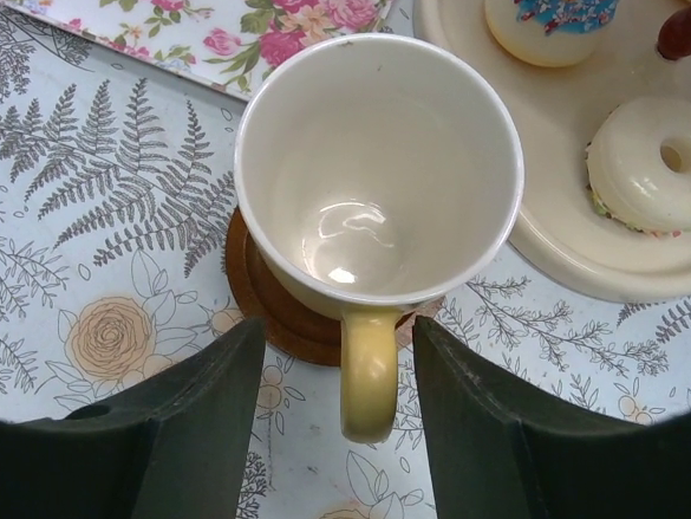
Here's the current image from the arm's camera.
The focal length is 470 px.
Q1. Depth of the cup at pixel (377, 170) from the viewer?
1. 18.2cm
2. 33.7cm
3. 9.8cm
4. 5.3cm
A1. 1. 18.2cm

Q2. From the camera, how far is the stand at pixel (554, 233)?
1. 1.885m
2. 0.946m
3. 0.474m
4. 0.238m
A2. 4. 0.238m

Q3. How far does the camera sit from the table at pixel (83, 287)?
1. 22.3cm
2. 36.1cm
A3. 1. 22.3cm

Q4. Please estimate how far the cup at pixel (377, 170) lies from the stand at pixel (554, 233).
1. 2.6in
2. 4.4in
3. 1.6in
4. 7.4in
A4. 2. 4.4in

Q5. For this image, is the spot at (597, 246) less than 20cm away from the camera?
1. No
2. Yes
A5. 1. No

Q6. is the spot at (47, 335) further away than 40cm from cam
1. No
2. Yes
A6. 1. No

